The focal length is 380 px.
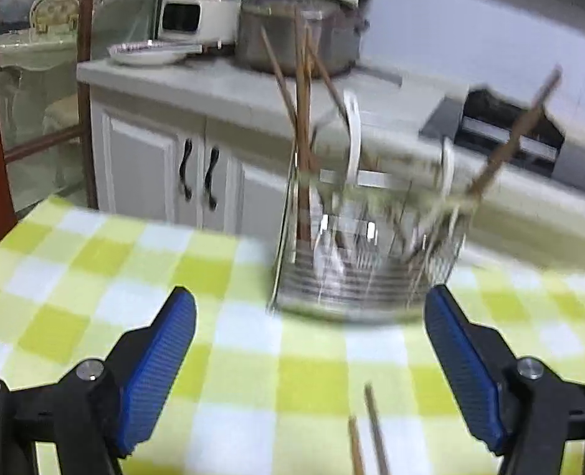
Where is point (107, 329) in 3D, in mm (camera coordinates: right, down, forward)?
(-161, 83, 302)

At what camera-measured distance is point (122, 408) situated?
0.237ft

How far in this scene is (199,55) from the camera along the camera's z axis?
35.32 inches

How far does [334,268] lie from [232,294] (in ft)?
0.360

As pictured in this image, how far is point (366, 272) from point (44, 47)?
98.4 cm

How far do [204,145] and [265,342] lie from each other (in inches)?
18.66

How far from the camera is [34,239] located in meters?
0.375

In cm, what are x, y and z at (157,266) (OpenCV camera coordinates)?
(-14.0, 3.2, 38.2)

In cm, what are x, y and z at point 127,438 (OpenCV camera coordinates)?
(-3.5, 4.3, 6.8)

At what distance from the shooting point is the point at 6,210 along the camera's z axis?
2.677ft

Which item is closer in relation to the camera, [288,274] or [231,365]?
[231,365]

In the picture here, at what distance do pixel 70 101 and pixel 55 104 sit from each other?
0.055 m

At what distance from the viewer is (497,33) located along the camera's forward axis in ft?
2.650

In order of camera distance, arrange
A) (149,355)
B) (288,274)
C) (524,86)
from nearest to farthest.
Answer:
1. (149,355)
2. (288,274)
3. (524,86)

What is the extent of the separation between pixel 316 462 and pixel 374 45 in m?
1.052

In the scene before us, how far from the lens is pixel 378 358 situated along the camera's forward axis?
322 mm

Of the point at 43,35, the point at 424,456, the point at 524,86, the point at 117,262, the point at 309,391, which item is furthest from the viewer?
the point at 524,86

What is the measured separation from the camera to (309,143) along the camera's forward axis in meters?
0.322

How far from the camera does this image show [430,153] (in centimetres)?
49.8

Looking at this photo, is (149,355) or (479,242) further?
(479,242)

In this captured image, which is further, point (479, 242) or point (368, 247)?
point (479, 242)

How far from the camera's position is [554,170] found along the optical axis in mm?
525

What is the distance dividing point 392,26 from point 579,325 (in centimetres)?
90.7
